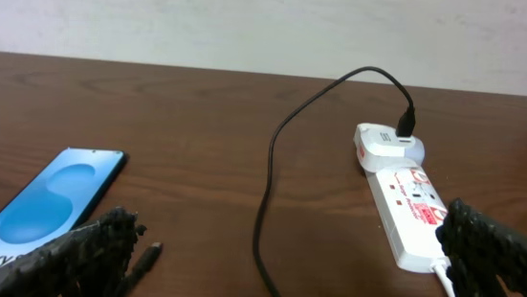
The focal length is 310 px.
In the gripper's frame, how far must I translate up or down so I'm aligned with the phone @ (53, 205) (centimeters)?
Down 11.7 centimeters

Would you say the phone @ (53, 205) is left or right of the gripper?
Left

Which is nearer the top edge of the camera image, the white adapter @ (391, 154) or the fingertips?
The white adapter @ (391, 154)

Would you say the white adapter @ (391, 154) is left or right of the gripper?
Right

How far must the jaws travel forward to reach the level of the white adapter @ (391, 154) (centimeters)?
~22.7 centimeters

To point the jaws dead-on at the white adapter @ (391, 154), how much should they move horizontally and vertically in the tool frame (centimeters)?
Right 12.1 centimeters, down 10.3 centimeters

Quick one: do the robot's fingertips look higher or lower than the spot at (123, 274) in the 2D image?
Higher

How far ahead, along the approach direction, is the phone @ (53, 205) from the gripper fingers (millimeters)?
~155 millimeters

